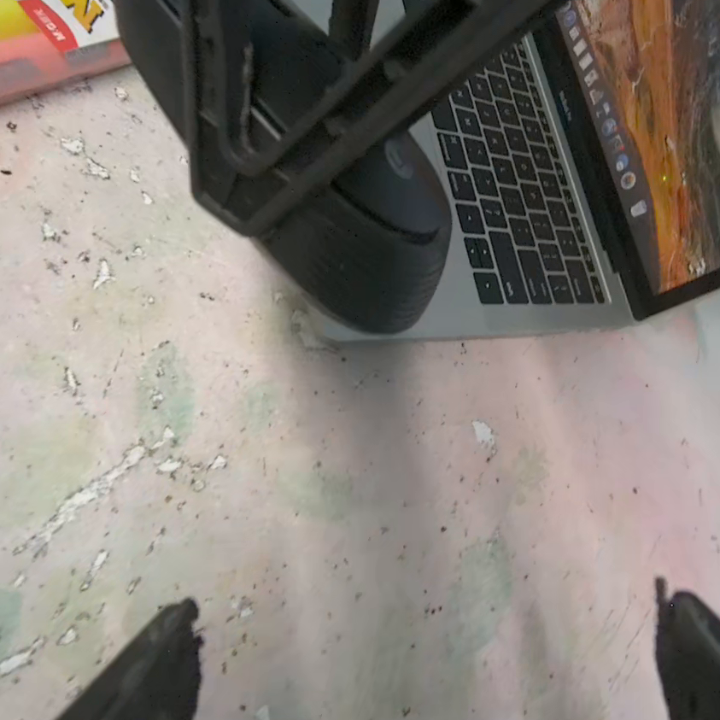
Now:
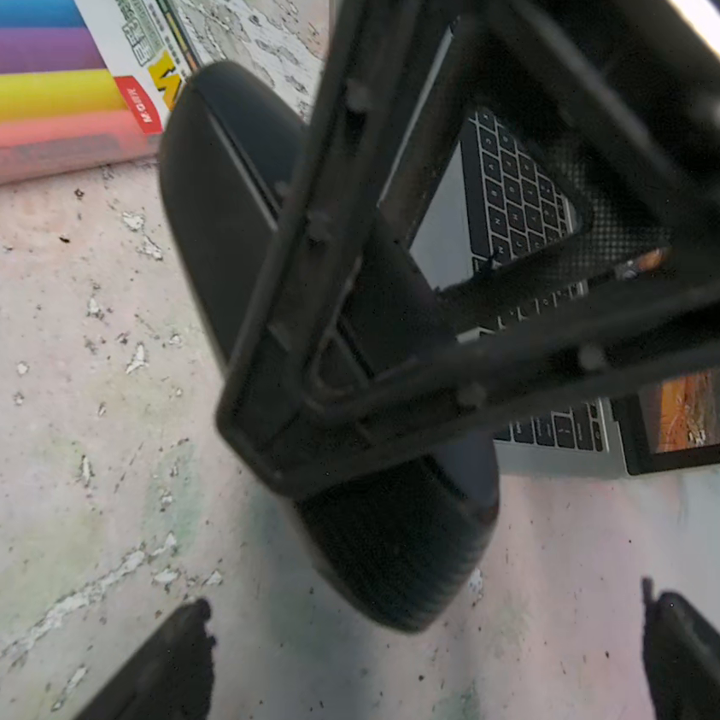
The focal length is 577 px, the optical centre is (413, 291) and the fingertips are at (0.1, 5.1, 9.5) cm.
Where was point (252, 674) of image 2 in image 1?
[272, 542]
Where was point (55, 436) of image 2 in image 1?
[35, 353]
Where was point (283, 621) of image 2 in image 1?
[295, 494]
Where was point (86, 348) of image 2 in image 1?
[49, 269]
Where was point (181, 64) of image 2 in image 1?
out of view
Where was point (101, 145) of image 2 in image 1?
[21, 73]
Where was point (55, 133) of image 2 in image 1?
out of view
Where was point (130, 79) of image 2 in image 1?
[35, 0]
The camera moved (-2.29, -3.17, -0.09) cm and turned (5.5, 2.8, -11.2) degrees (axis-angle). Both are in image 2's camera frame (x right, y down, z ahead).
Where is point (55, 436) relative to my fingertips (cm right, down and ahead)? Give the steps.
Match in image 1: (35, 353)
Lens distortion: small
With the camera's turn undone = (35, 353) rotated by (-5.5, -2.8, 11.2) degrees = (-21, 331)
Parallax in y = 331 − 436 = -105 px
Pixels from centre = 331 − 291 = 40 px
Depth = (focal length × move down − pixels from centre × move ahead) ÷ parallax = (577 × (-3.17) − 40 × (-0.09)) ÷ (-105) = (-1829.09 − (-3.6)) ÷ (-105) = -1825.49 ÷ (-105) = 17.4 cm
Right of the camera ≈ -10.8 cm
Down from the camera ≈ 4.1 cm
From the fingertips = (right, down, depth) − fingertips = (-10.8, 4.1, 17.4) − (0.1, 5.1, 9.5) = (-10.9, -1.0, 7.9) cm
Between the fingers? no
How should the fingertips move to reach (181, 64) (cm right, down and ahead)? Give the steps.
Match in image 1: out of view, so can't triangulate
Estimated depth ≈ 24.0 cm
Right of the camera ≈ -9.7 cm
Down from the camera ≈ -8.9 cm
From the fingertips = (right, down, depth) − fingertips = (-9.7, -8.9, 24.0) − (0.1, 5.1, 9.5) = (-9.8, -14.0, 14.5) cm
Between the fingers? no
